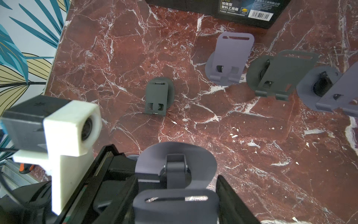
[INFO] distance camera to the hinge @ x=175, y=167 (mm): 109
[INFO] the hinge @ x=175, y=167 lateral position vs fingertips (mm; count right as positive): -1
